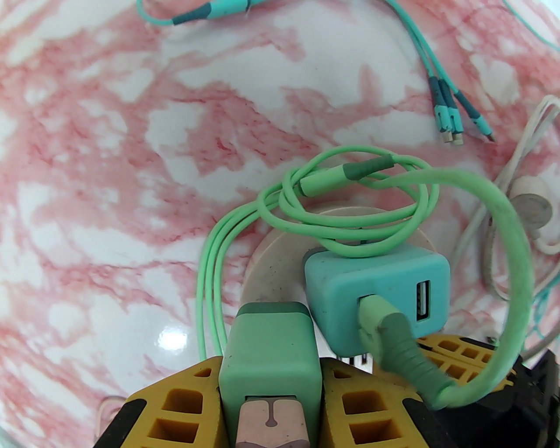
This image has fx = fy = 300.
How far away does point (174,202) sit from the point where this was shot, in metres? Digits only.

0.144

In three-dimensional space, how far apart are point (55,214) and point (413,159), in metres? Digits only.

0.197

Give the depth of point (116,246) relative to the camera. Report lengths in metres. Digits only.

0.147

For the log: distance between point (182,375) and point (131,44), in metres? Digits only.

0.167

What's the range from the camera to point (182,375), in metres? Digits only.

0.075

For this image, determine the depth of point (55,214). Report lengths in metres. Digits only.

0.144

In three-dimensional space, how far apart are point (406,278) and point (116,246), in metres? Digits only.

0.143

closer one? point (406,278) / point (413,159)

point (406,278)

